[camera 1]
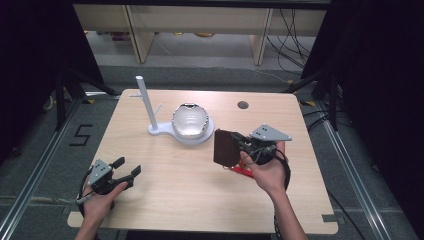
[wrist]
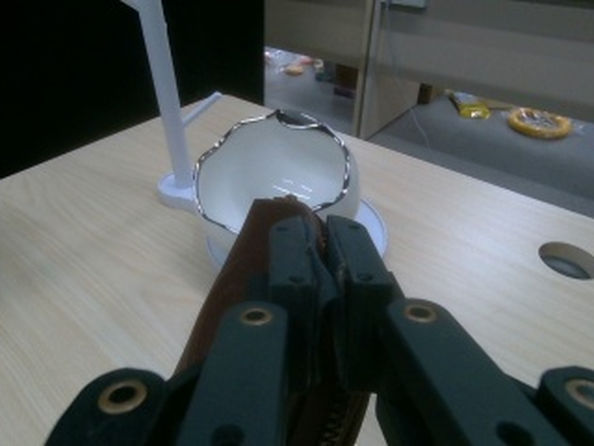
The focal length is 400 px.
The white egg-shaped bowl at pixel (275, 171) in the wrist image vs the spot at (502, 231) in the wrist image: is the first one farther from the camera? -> no
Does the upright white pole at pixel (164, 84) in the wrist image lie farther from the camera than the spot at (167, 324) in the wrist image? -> yes
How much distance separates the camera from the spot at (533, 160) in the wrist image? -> 71.3 inches
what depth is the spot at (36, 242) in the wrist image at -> 14.8 inches
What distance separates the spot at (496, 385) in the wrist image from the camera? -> 2.1 inches
